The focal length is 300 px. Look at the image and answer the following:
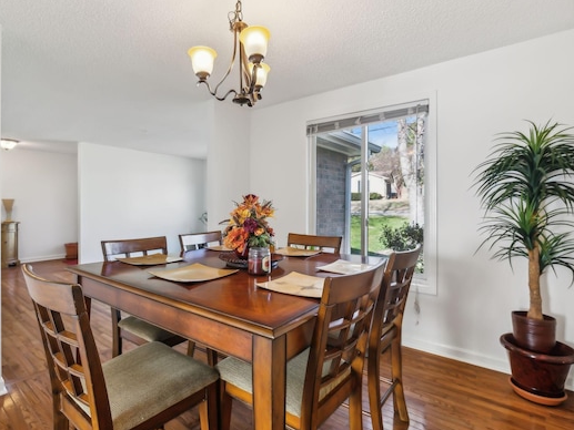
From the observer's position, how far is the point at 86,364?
2.75 feet

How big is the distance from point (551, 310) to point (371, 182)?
1.59 metres

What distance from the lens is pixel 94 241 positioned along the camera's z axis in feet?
17.8

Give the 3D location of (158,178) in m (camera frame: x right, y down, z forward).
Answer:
(-2.94, -0.82, 6.64)

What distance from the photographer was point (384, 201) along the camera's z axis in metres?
2.93

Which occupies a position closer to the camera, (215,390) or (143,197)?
(215,390)

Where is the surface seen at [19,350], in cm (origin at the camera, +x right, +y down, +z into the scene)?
(-216, 110, 229)

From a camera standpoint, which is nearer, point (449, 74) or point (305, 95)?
point (449, 74)

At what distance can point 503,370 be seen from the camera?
232cm

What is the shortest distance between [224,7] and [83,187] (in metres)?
4.91

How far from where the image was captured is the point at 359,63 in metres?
2.54

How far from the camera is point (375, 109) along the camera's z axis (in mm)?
2868

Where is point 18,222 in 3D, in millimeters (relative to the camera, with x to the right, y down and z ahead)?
(-5248, 140, 5494)

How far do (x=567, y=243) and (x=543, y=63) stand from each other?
1232 millimetres

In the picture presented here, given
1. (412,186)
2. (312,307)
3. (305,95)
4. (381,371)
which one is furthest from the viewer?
(305,95)

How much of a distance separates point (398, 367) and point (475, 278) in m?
1.16

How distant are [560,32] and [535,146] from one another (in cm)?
87

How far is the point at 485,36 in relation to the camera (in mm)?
2191

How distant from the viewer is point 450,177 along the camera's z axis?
99.7 inches

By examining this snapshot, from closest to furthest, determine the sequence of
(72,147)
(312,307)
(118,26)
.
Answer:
(312,307) → (118,26) → (72,147)

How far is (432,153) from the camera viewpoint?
2608mm

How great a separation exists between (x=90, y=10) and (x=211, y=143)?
169 cm

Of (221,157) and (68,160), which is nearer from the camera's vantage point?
(221,157)
